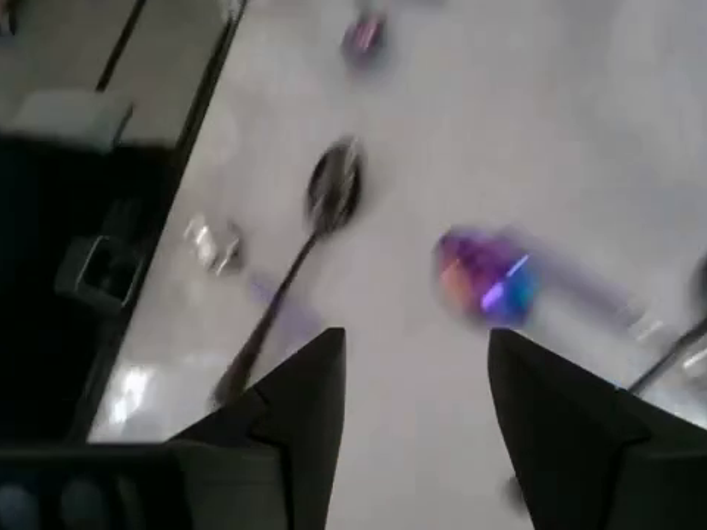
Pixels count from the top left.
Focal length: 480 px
Which is nearer in depth, the purple spoon bowl at (486, 276) or the dark spoon at (317, 199)? Tell me briefly.

The purple spoon bowl is the nearer one.

Which is further off, pixel (444, 418) or pixel (245, 333)? Tell me briefly.

Pixel (245, 333) is the farther one.

Distance from the purple spoon bowl at (486, 276) to the dark spoon at (317, 199)? [inches] Tell me briefly.

roughly 5.3 inches

Which lies at the greater depth: pixel (638, 283) or pixel (476, 66)? Tell me briefly.

The more distant is pixel (476, 66).

Depth reading at pixel (368, 507)? [inches] Tell me briefly.

10.2 inches or so.

Tell me the distance between pixel (444, 418) and pixel (285, 302). [inches] Tell me briefly.

Roughly 5.3 inches in a straight line.

Can you measure pixel (638, 283) to pixel (368, 507)? [inches] Tell me briefly.

About 7.5 inches.

